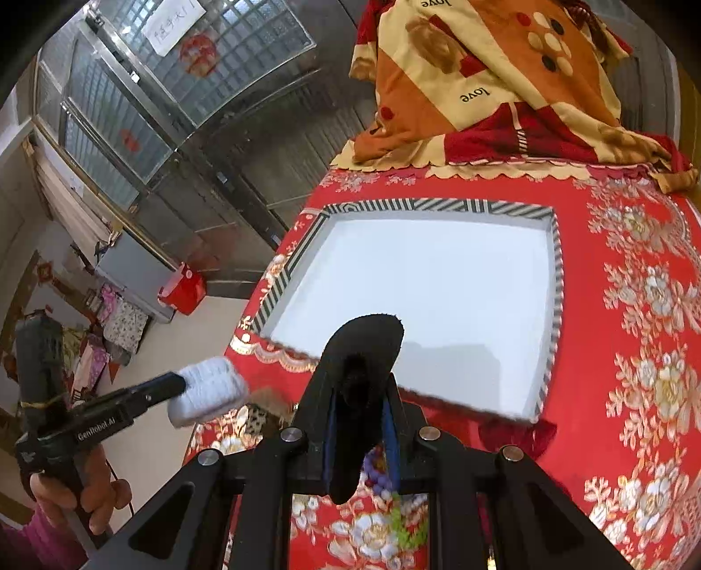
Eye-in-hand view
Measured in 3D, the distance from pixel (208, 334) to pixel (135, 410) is 78.8 in.
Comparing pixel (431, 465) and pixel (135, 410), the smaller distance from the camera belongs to pixel (431, 465).
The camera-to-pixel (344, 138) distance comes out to 30.7 in.
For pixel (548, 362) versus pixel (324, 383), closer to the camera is pixel (324, 383).
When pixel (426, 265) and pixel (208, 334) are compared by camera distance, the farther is pixel (208, 334).
